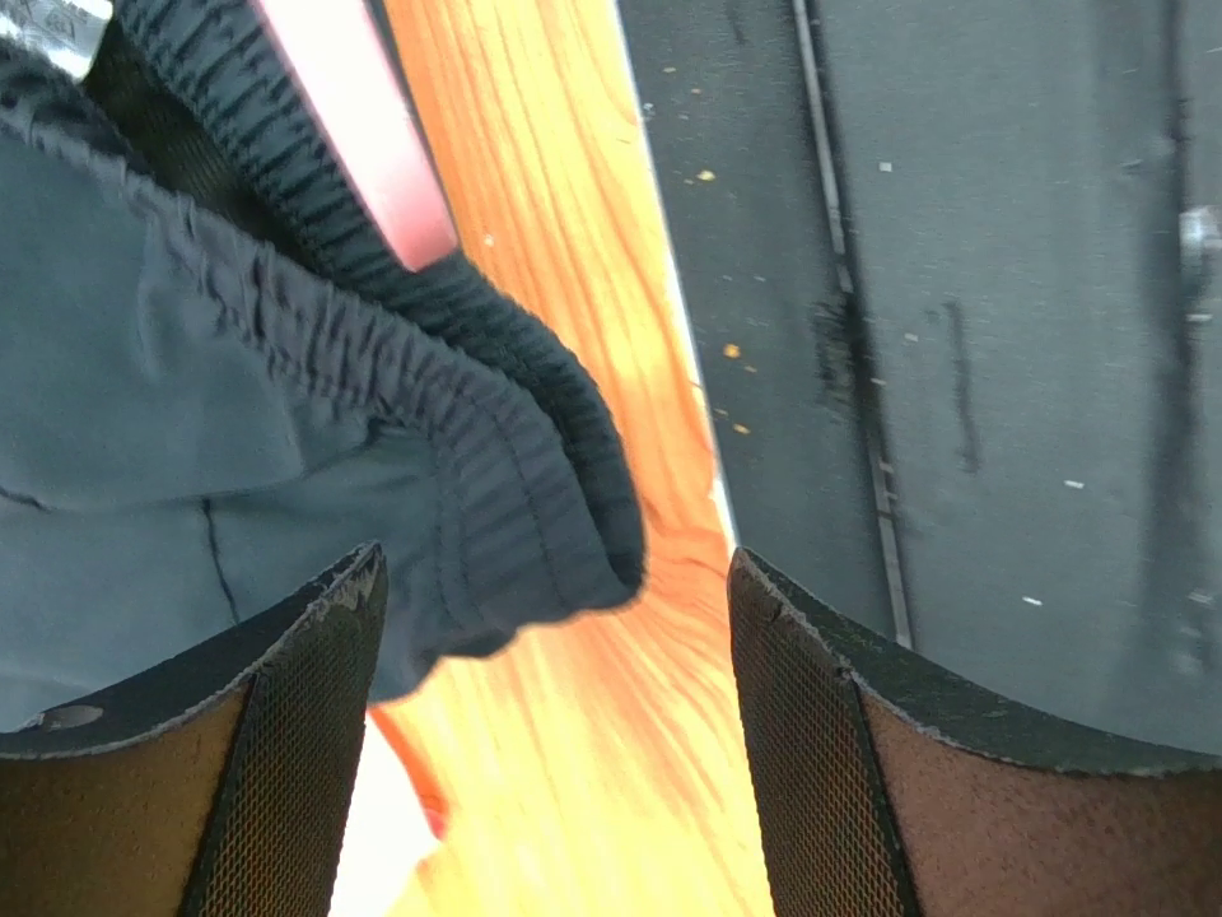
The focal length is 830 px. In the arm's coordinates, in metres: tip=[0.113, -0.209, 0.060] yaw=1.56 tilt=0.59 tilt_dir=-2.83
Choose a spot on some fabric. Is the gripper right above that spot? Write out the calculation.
Fabric: at (122, 415)
Going straight down, the gripper lands at: (563, 560)
Offset right in the picture ≈ -0.091 m
Offset up in the picture ≈ 0.021 m
Picture right, in the arm's axes = (cos(yaw), sin(yaw)) = (cos(1.56), sin(1.56)) = (0.011, 1.000)
Picture up, in the arm's axes = (-sin(yaw), cos(yaw)) = (-1.000, 0.011)
Move = offset right × picture right + offset up × picture up = -0.091 × (0.011, 1.000) + 0.021 × (-1.000, 0.011) = (-0.022, -0.091) m
New position = tip + move = (0.113, -0.209) + (-0.022, -0.091) = (0.091, -0.300) m
Distance to move = √((-0.022)² + (-0.091)²) = 0.094 m
Lined up (within 0.02 m)? 0.094 ≥ 0.02, so no
